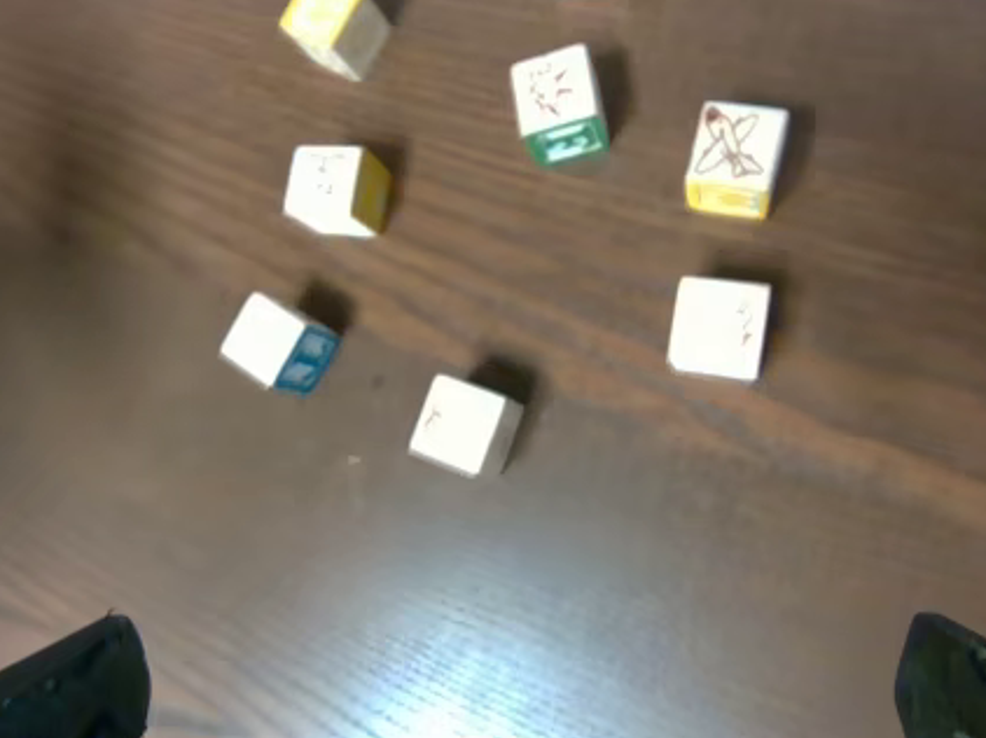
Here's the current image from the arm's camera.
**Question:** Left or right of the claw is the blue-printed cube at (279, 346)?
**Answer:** That's left.

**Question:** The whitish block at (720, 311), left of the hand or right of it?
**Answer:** Confirmed: right.

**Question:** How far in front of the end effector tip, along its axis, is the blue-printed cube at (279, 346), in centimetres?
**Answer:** 21.7cm or so.

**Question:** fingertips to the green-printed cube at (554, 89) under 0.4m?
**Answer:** yes

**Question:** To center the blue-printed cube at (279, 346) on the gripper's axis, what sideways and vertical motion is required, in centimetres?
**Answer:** Go 9.5cm to the left and 3.5cm down.

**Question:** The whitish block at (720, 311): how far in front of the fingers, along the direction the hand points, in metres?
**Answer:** 0.179m ahead.

